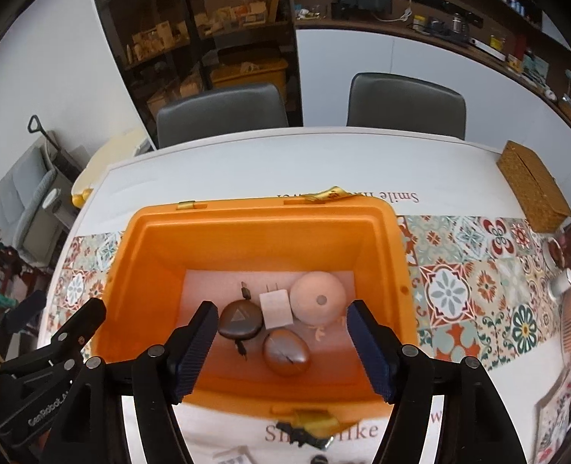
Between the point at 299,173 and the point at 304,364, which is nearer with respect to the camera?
the point at 304,364

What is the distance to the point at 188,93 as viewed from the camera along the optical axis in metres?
1.000

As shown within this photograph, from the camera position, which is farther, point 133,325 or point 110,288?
point 133,325

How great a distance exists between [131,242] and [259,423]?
0.898 feet

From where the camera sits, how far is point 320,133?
1.785ft

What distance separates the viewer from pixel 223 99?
536mm

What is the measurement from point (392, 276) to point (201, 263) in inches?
9.92

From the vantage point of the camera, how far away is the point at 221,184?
1.535 ft

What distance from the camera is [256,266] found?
0.317m

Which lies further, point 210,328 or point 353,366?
point 353,366

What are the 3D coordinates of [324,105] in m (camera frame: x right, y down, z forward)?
(0.173, -0.559, 0.907)

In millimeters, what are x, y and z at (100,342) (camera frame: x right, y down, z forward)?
(-184, 107, 157)

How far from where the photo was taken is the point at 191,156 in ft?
1.799

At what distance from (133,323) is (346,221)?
0.853 feet

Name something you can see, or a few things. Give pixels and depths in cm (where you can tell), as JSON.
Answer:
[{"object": "brown egg-shaped case", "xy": [287, 354], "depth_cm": 24.0}, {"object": "white plug adapter", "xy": [276, 308], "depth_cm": 27.7}, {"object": "yellow clasp", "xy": [312, 422], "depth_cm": 10.9}, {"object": "dark retractable cable reel", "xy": [240, 320]}, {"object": "orange plastic bin", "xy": [153, 248], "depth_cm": 26.1}, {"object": "woven box", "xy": [532, 186]}]

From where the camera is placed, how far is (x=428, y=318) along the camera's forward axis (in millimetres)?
276

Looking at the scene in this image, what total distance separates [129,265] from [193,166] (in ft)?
1.189

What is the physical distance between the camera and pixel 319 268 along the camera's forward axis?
31.3 cm
